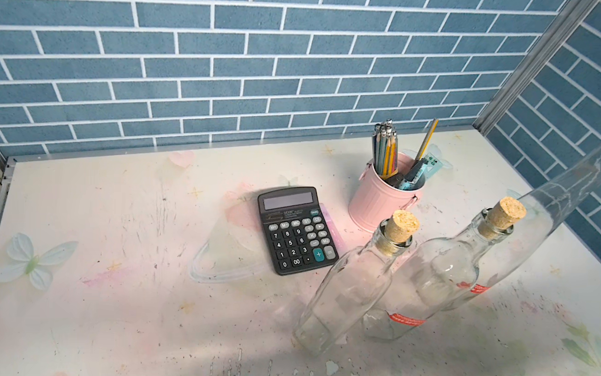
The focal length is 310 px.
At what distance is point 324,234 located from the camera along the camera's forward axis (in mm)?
566

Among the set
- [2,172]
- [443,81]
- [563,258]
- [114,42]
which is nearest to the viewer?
[114,42]

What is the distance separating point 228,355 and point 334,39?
1.818 ft

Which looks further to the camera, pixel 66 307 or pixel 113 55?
pixel 113 55

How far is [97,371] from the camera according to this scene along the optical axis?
0.357 m

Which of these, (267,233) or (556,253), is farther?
(556,253)

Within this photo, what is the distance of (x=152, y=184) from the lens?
56.8cm

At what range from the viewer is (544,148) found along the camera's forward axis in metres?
0.844

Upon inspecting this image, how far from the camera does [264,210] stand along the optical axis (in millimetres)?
554

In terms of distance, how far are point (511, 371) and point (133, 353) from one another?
57.2cm

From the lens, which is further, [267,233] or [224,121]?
[224,121]

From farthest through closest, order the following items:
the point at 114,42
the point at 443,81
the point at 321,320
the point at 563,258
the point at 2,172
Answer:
the point at 443,81
the point at 563,258
the point at 2,172
the point at 114,42
the point at 321,320

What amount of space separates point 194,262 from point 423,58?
2.047 ft

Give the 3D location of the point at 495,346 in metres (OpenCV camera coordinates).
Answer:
(0.308, 0.242, 0.539)

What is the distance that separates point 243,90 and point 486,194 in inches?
23.12

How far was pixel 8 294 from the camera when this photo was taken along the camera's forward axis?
1.255 ft

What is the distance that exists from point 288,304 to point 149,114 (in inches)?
17.16

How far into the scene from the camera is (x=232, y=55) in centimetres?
57.5

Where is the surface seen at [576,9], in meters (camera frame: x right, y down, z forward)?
(0.548, -0.334, 0.769)

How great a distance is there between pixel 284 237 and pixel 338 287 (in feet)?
0.741

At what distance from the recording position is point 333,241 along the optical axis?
1.853ft

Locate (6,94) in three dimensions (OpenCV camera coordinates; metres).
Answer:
(-0.497, -0.150, 0.463)

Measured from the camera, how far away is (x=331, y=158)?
737 millimetres
